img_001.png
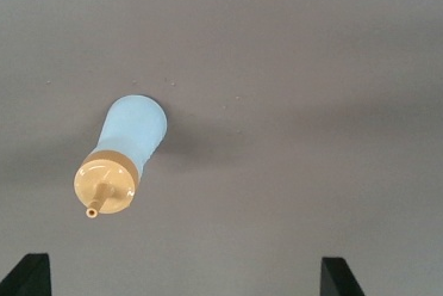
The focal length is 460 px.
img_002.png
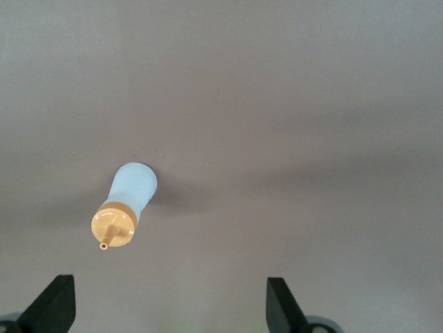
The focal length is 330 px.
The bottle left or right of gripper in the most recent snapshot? left
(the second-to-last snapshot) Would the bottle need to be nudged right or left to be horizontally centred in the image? right
